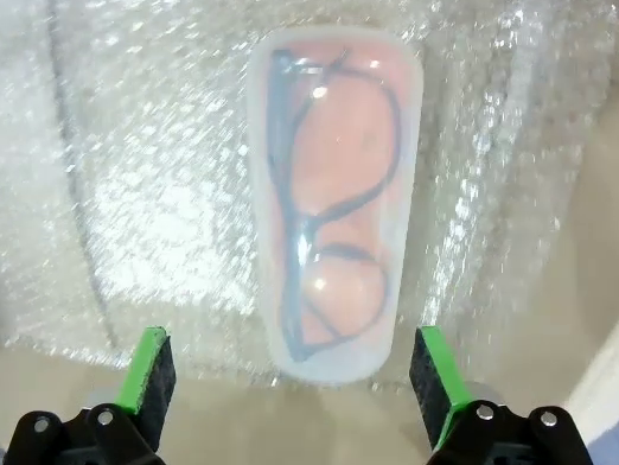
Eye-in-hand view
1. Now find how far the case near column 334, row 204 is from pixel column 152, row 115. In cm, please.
The distance is about 8.7 cm.
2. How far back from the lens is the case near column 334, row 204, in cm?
That's 16.6 cm.
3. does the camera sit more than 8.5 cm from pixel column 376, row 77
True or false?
true
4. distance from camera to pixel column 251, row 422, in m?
About 0.233 m from the camera.
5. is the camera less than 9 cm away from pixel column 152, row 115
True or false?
false
